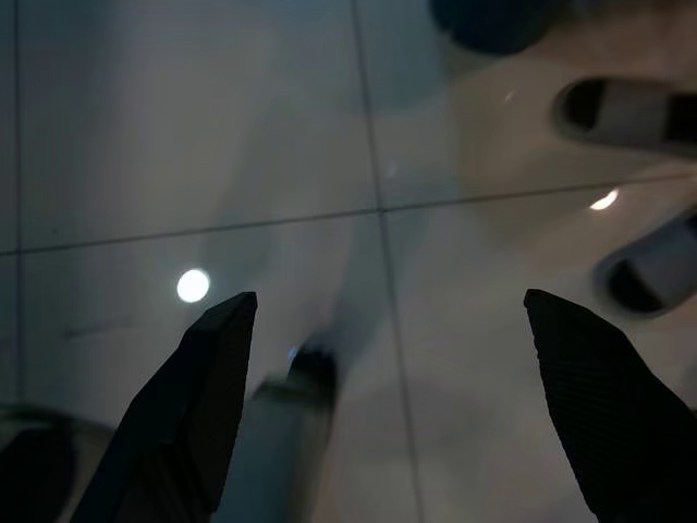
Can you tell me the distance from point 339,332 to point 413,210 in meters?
0.224

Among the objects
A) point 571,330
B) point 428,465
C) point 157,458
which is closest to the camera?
point 157,458

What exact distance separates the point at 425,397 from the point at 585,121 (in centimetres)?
50.6

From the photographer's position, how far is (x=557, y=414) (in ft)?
0.319

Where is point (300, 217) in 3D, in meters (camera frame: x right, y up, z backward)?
(-0.077, 0.063, -0.698)

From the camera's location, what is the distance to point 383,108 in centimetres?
72.7

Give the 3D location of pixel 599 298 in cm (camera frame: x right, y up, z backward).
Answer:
(39.1, -6.3, -68.0)

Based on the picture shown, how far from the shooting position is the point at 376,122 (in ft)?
2.371

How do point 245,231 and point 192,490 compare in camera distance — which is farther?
point 245,231

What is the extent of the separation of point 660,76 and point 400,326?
2.103 ft

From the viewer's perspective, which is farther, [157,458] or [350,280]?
[350,280]

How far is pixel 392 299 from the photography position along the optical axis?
677mm

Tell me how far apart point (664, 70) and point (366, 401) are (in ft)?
2.535

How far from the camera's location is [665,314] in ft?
2.218

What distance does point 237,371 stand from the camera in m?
0.094

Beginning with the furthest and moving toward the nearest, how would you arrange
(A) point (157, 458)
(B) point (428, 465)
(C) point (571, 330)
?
(B) point (428, 465) → (C) point (571, 330) → (A) point (157, 458)

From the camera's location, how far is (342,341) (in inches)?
26.32

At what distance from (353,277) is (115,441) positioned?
2.022 ft

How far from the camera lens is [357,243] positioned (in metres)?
0.690

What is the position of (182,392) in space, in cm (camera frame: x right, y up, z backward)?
(-2.8, -2.2, -7.3)

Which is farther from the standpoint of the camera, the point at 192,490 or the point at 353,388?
the point at 353,388

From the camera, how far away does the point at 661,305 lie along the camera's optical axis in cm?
64.0

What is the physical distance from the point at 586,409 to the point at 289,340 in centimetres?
60.7
